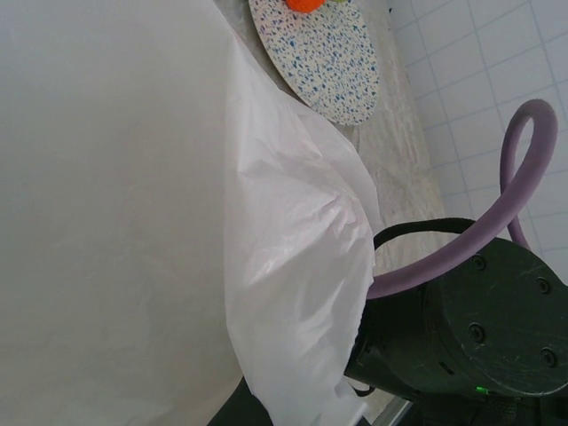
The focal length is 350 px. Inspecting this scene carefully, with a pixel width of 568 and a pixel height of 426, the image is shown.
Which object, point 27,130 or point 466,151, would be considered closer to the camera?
point 27,130

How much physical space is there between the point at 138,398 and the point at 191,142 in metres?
0.200

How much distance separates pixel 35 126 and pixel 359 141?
381mm

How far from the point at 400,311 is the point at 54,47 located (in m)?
0.278

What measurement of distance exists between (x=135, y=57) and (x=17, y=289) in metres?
0.192

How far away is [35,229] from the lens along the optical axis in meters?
0.212

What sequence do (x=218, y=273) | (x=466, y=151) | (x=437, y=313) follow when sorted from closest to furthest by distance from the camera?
1. (x=437, y=313)
2. (x=218, y=273)
3. (x=466, y=151)

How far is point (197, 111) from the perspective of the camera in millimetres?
311

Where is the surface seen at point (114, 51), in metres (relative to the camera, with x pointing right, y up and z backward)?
(-0.131, 0.127, -0.269)

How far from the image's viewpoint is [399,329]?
0.146 meters

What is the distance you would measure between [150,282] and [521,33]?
693mm

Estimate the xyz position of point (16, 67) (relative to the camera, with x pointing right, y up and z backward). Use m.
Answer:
(-0.172, 0.095, -0.222)

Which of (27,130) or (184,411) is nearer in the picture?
(27,130)

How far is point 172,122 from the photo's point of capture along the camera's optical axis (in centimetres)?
29.2

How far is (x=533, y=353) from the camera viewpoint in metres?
0.122

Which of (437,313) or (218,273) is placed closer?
(437,313)

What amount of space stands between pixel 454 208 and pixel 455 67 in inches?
10.66

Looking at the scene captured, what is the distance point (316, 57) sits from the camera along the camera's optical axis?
1.464ft

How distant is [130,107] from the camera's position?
0.269 m

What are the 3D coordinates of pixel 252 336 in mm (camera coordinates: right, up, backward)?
(-9, -37, -106)

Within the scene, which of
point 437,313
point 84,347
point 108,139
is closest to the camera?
point 437,313

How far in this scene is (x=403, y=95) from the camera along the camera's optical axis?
0.620m

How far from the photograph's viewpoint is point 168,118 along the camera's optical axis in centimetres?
29.0
